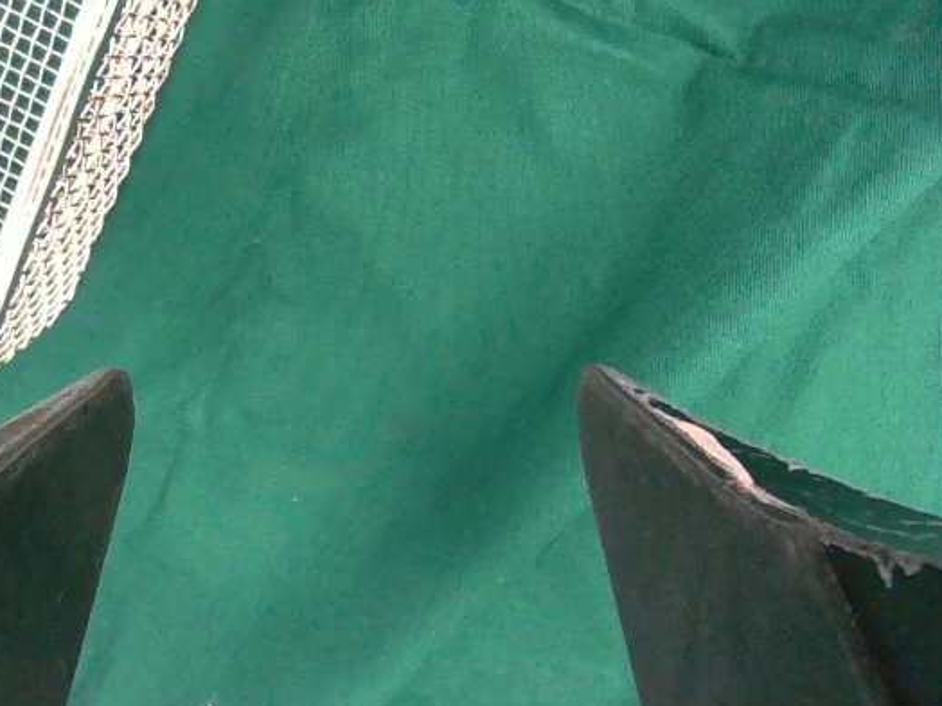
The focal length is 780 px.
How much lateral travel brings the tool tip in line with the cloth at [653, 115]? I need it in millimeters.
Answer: 82 to the right
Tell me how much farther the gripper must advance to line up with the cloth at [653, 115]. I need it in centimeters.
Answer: 9
